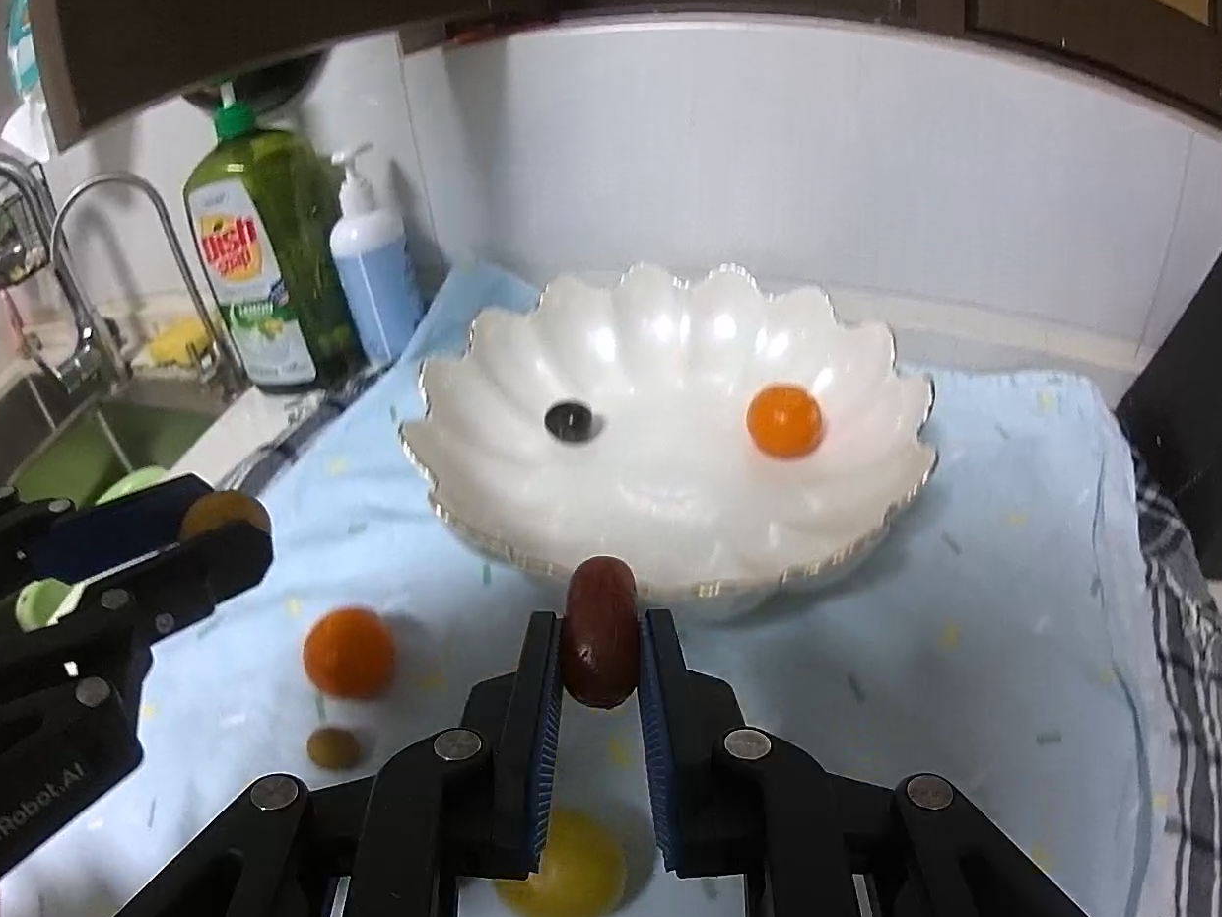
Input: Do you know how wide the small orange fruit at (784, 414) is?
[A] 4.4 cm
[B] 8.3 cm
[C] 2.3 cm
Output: A
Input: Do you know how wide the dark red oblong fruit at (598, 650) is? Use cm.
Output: 1.5 cm
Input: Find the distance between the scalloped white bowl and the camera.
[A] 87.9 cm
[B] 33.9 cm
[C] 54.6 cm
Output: B
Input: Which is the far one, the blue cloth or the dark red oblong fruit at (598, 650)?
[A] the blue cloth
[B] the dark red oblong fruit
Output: A
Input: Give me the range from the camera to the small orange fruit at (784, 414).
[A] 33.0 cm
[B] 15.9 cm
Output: A
